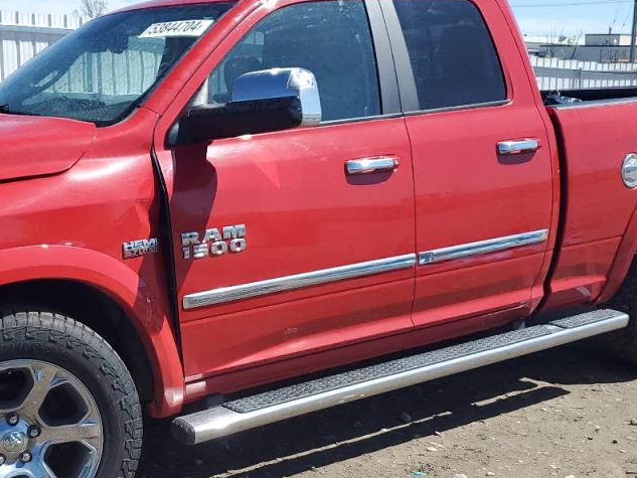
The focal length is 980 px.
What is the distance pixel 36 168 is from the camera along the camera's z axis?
325 cm

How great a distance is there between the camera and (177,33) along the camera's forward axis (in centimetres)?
393

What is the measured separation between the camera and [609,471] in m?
4.44

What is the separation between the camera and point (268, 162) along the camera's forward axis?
12.3 ft

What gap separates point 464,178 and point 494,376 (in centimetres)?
172

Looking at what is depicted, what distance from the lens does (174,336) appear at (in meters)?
3.60

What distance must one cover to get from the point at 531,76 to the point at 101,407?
266cm

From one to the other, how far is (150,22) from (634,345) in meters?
3.17

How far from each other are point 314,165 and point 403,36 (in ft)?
2.89

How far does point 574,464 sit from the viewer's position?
14.7 ft

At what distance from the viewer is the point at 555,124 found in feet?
15.9

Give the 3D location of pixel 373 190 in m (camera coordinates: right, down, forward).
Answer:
(0.22, -0.20, 4.08)

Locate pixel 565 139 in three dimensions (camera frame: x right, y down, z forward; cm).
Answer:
(115, -47, 483)

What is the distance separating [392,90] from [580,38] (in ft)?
226

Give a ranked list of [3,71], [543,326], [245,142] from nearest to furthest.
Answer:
[245,142], [543,326], [3,71]

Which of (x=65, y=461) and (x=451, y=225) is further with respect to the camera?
(x=451, y=225)

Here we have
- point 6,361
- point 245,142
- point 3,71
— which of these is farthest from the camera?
point 3,71

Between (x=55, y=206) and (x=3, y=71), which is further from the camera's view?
(x=3, y=71)

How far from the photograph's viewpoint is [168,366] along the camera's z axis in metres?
3.57

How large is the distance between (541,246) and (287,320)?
4.97ft

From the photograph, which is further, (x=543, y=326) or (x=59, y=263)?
(x=543, y=326)

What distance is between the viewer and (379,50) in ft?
14.1

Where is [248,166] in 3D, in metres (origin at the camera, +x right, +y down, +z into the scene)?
(-0.27, -0.27, 3.70)
